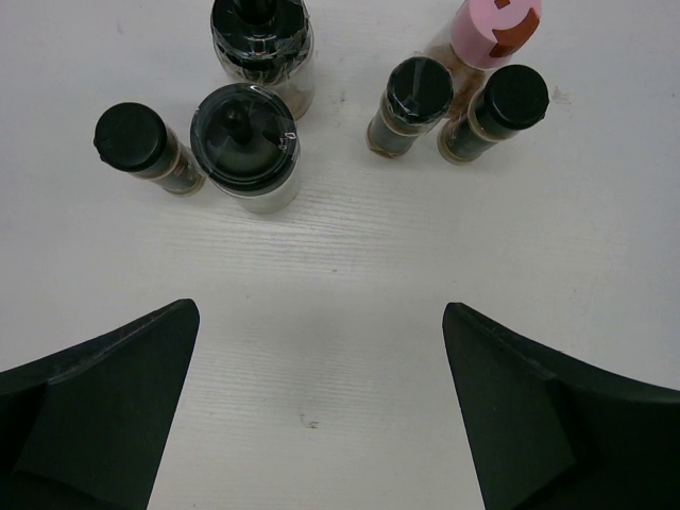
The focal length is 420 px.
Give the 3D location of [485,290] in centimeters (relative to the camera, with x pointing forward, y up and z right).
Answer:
(35.5, -2.5, 12.8)

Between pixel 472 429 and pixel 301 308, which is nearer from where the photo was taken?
pixel 472 429

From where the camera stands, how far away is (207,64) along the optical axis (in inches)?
13.48

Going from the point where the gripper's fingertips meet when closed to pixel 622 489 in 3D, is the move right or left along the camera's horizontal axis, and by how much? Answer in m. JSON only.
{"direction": "right", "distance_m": 0.049}

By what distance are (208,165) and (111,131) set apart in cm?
6.1

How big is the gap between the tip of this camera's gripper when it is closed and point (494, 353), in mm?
65

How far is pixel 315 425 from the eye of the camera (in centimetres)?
34.5

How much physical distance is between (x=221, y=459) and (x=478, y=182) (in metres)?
0.317

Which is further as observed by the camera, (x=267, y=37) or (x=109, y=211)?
(x=109, y=211)

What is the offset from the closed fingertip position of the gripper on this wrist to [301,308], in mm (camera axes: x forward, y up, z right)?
(196, -22, -23)

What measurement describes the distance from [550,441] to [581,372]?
0.053ft

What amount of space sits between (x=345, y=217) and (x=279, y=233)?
56 millimetres

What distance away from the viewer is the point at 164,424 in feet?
0.396

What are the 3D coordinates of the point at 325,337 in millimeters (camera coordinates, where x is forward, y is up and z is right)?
(346, -63, -8)

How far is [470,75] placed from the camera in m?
0.292

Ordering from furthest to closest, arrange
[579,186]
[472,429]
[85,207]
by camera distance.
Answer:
[579,186] > [85,207] > [472,429]

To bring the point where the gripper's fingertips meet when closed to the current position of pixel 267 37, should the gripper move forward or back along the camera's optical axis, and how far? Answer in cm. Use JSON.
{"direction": "forward", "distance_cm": 8.6}

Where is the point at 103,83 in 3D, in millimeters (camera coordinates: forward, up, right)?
(337, 146, -191)

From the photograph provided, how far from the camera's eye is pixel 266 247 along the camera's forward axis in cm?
34.4

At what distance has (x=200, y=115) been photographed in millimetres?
233

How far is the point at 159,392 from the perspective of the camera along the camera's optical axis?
0.117 m

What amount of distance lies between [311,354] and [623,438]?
0.978 ft

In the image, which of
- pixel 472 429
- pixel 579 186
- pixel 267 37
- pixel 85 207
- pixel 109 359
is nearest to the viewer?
pixel 109 359

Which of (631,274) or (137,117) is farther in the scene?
(631,274)

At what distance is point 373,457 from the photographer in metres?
0.347

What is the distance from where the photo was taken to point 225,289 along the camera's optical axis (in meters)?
0.341

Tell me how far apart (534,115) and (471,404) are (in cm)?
20.5
